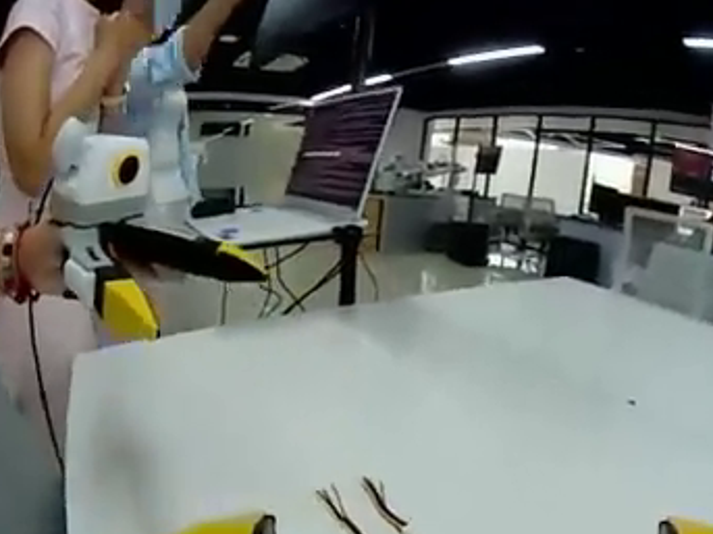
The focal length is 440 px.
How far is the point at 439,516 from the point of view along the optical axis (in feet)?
0.921

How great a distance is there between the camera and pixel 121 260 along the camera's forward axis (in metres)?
0.320

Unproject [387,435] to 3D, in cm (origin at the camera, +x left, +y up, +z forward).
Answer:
(-2.6, -15.8, 39.3)

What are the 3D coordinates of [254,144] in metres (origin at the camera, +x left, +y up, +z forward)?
(1.506, 1.760, 6.045)

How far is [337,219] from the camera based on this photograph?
2.509 ft

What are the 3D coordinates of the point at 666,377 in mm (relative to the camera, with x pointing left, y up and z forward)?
(-444, -151, 506)

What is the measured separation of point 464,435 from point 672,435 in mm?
240

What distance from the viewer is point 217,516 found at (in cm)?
27.8

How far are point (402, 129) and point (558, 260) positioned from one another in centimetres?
301.8

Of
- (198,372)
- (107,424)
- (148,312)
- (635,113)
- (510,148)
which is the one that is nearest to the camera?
(148,312)

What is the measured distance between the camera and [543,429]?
0.395 m

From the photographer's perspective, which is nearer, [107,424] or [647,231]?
[107,424]

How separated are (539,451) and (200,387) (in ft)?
1.227

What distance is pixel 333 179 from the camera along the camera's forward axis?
2.711ft

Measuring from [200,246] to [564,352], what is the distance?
53.8cm

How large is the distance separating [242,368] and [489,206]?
17.908 feet

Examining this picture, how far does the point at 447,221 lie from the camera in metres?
5.627

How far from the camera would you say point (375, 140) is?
74.0cm

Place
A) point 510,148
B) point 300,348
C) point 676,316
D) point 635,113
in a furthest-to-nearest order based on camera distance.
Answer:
point 510,148, point 635,113, point 676,316, point 300,348

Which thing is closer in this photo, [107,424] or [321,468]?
[321,468]

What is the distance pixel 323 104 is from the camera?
0.960 metres

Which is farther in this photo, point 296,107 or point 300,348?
point 296,107

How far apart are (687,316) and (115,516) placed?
113.6 centimetres
